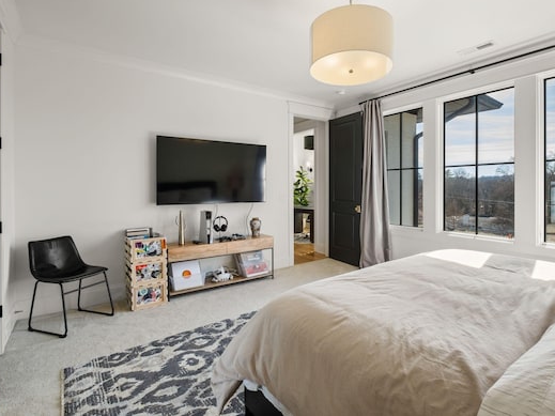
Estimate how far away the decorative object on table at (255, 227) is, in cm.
391.4
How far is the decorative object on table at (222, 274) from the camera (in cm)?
364.7
